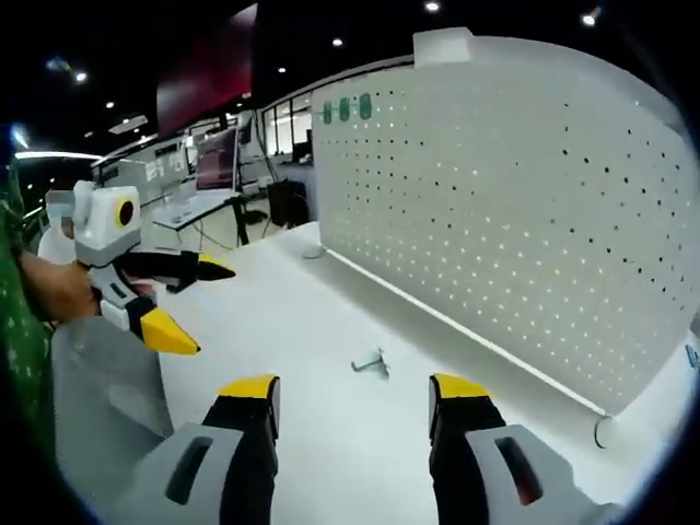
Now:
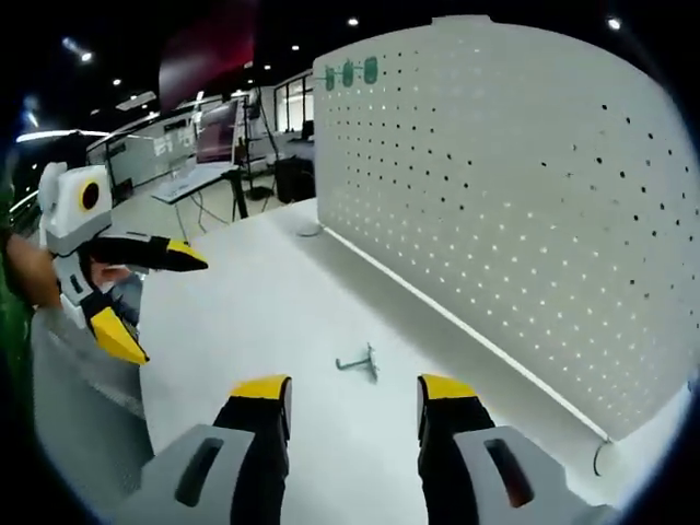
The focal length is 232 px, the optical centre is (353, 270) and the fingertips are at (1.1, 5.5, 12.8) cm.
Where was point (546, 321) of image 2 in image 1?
[529, 314]
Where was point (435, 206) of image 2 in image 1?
[427, 226]
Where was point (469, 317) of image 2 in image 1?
[462, 318]
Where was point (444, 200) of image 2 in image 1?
[434, 221]
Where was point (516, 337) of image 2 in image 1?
[505, 331]
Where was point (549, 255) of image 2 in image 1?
[531, 259]
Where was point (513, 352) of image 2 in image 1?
[504, 345]
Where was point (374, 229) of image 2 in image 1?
[374, 249]
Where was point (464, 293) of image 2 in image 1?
[456, 298]
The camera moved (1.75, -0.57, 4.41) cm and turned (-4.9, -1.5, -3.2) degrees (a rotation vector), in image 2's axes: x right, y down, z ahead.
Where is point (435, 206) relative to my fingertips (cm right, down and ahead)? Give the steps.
Same point in image 1: (427, 226)
Lens distortion: small
Without the rotation = (427, 226) rotated by (4.9, 1.5, 3.2) degrees = (438, 209)
Parallax in x = 438 − 435 = 3 px, too small to triangulate
Estimated depth ≈ 25.5 cm
Right of the camera ≈ 9.7 cm
Down from the camera ≈ -7.7 cm
From the fingertips = (right, down, depth) − fingertips = (9.7, -7.7, 25.5) − (1.1, 5.5, 12.8) = (8.6, -13.2, 12.7) cm
Would closing now pinch that exact spot? no
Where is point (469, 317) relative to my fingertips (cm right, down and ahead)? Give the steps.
Same point in image 1: (462, 318)
Lens distortion: too large to triangulate
Estimated depth ≈ 27.0 cm
Right of the camera ≈ 15.1 cm
Down from the camera ≈ 6.1 cm
From the fingertips = (right, down, depth) − fingertips = (15.1, 6.1, 27.0) − (1.1, 5.5, 12.8) = (14.0, 0.6, 14.2) cm
Would closing now pinch that exact spot? no
